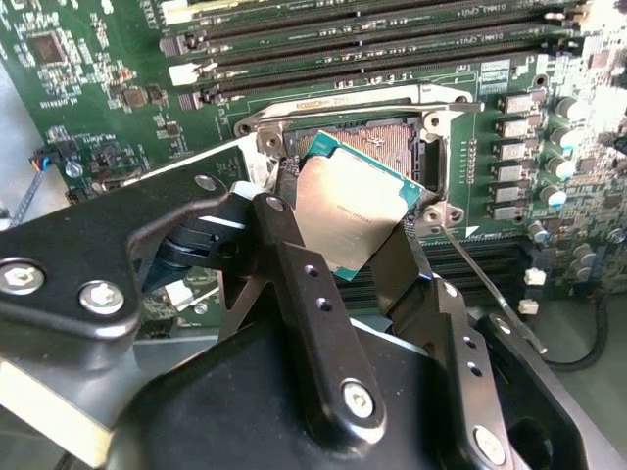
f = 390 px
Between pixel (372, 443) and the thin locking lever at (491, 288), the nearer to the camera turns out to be pixel (372, 443).
